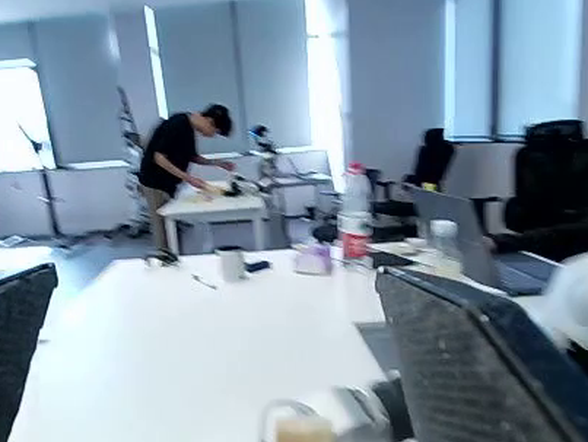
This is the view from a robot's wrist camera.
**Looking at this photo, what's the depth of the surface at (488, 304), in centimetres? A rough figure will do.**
Roughly 7 centimetres from the viewpoint.

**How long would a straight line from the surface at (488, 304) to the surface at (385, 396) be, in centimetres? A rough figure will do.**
My estimate is 37 centimetres.

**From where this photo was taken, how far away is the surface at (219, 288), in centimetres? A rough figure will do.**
114 centimetres.

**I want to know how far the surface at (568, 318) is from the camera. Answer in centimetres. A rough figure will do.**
The surface at (568, 318) sits about 42 centimetres away.

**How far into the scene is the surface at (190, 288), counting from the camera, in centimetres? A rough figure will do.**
The camera is 114 centimetres from the surface at (190, 288).

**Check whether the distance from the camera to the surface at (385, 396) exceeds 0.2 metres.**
Yes

